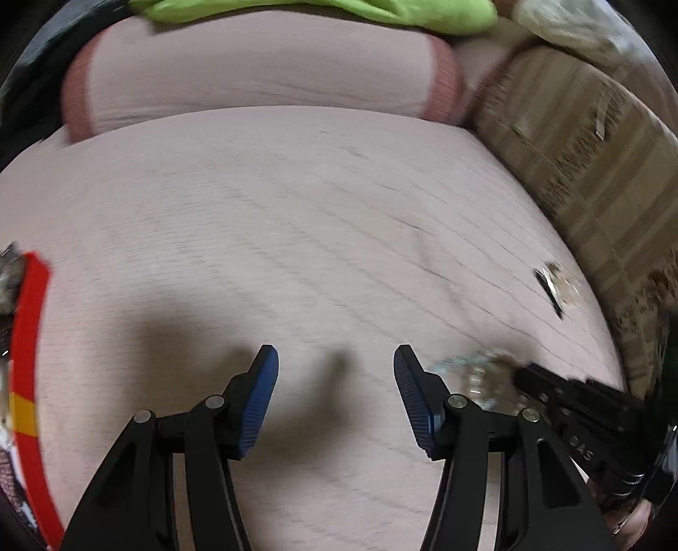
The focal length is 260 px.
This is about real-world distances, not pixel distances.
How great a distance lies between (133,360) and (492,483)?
0.26 metres

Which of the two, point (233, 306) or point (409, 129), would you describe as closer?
point (233, 306)

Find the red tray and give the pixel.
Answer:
(32, 339)

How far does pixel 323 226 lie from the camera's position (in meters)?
0.21

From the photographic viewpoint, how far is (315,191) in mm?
231

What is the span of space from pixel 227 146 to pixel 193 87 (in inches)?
7.52

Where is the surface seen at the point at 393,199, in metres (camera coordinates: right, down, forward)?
(0.056, -0.084, 0.248)

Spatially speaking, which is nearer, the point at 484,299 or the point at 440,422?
the point at 440,422

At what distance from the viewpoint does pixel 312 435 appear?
0.13m

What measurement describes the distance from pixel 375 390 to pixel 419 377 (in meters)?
0.07

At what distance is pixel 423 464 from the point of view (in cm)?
13.1

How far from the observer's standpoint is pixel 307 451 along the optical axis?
0.411ft

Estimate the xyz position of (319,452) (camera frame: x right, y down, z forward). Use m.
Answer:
(-0.010, 0.096, 0.126)

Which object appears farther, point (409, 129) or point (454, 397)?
point (409, 129)

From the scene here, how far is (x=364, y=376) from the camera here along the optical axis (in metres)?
0.16

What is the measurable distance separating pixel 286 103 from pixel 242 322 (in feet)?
1.25

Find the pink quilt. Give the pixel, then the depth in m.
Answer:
(297, 237), 0.199 m

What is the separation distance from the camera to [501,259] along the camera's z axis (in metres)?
0.25

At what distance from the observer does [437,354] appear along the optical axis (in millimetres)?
174
